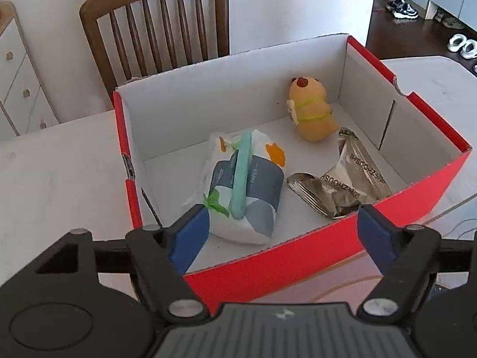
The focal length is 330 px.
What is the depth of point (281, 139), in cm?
40.7
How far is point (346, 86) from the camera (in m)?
0.426
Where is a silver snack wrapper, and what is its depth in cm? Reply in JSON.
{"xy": [340, 186], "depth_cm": 31.0}
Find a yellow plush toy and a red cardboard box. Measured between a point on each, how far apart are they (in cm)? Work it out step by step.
Yellow plush toy: at (311, 113), depth ≈ 37.1 cm
Red cardboard box: at (346, 242), depth ≈ 25.3 cm
Gap across the image ≈ 11.1 cm
Depth gap = 37.1 - 25.3 = 11.8 cm
Distance = √(gap across the image² + depth gap²) = √(11.1² + 11.8²) = 16.2 cm
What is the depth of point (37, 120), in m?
0.828
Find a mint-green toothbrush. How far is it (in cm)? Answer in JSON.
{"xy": [240, 177], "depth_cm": 30.6}
